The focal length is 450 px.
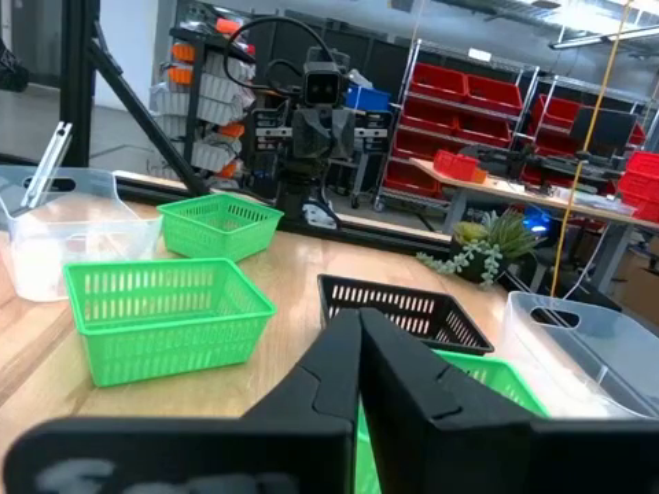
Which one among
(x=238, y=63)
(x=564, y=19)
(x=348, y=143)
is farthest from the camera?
(x=564, y=19)

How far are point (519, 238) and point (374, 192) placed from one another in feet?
14.132

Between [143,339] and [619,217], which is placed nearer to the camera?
[143,339]

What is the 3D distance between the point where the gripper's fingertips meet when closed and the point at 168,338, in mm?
249

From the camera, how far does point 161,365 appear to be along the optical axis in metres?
0.331

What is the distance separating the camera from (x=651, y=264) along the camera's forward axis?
3370 mm

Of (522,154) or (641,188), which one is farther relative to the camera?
(522,154)

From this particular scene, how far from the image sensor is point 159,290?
0.410 metres

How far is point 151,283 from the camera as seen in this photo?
0.405 meters

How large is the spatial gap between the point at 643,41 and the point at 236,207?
5293mm

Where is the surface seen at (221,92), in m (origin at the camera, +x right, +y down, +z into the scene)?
(-0.663, -0.945, 2.696)

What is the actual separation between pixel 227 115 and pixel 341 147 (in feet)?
8.029

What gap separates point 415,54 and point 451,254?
397.1cm

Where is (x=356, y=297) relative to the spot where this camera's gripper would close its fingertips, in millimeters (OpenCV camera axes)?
(22, 35, 368)

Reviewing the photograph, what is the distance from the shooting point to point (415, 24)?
427.5 cm

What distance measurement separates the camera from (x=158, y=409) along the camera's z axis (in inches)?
12.27

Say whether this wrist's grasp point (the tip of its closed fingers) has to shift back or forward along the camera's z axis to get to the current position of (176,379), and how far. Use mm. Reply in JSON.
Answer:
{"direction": "forward", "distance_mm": 235}

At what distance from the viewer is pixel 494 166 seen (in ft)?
10.940

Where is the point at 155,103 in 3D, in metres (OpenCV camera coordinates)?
(-1.098, -0.904, 2.757)

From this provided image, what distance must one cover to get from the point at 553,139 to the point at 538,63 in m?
0.902

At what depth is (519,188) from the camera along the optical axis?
2.712 meters

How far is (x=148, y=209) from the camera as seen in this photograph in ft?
2.315

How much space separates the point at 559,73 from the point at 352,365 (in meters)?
5.162

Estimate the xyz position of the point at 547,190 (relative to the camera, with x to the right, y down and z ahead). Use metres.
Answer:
(1.373, -0.359, 2.855)

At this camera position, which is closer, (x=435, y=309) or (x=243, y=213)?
(x=435, y=309)

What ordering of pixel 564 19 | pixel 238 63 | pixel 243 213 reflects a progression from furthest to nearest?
pixel 564 19 → pixel 238 63 → pixel 243 213

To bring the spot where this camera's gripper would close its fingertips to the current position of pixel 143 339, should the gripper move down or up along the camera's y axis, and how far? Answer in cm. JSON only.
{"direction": "down", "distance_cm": 4.7}
